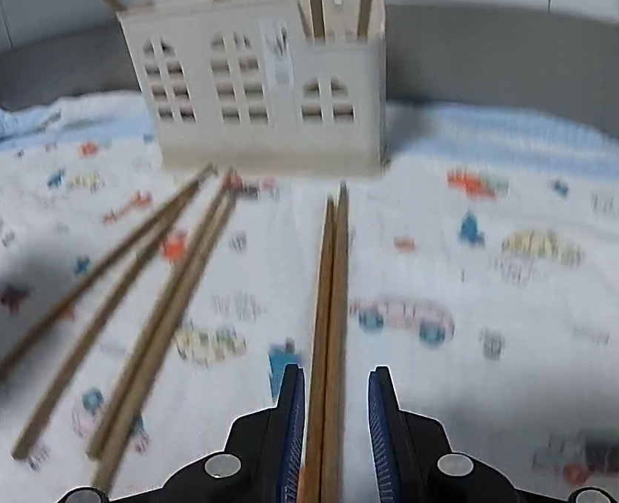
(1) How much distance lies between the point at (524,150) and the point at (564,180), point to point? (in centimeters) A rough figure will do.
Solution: 5 cm
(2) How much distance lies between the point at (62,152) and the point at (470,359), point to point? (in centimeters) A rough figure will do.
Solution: 46 cm
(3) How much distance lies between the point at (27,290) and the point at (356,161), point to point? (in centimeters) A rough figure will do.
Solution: 26 cm
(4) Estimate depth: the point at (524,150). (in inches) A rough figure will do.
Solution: 14 in
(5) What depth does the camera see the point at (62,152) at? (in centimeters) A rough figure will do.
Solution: 45 cm
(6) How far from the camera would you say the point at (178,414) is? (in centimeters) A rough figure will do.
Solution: 21 cm
